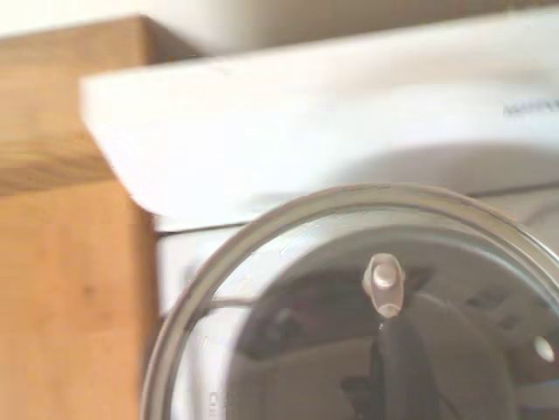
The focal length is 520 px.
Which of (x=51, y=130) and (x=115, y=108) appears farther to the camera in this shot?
(x=51, y=130)

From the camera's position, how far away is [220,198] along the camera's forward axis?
0.339 meters

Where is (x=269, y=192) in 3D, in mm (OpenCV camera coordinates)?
(-11, -13, 335)

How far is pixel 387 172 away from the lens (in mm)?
324

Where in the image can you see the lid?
(262, 262)

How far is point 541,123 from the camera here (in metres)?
0.298

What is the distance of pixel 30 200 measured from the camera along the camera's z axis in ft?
1.204

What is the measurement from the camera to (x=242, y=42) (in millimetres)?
403

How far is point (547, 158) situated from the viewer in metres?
0.325

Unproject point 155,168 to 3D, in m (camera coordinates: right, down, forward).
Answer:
(-0.078, -0.027, 0.312)

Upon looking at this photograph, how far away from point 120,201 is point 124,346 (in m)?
0.097

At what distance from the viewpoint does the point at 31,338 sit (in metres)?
0.345

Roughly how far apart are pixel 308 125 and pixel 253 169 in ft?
0.159

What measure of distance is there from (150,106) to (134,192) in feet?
0.244

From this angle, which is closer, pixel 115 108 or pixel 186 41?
pixel 115 108

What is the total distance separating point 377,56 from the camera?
26.8cm

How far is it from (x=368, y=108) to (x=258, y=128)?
0.060 meters
